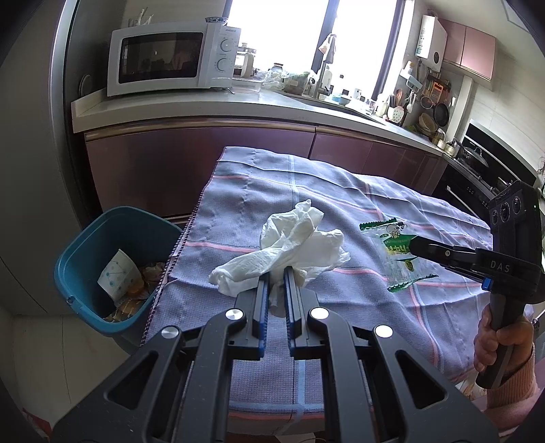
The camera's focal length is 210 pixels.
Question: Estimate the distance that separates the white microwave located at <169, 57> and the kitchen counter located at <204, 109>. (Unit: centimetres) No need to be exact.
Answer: around 27 cm

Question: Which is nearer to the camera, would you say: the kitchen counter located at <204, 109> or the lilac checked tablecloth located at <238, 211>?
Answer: the lilac checked tablecloth

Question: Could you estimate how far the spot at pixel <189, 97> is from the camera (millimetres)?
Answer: around 472 mm

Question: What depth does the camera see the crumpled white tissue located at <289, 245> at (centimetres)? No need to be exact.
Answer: around 12 cm

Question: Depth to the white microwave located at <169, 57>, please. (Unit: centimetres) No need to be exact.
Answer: around 45 cm

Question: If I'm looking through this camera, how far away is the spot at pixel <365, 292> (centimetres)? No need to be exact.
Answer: around 21 cm

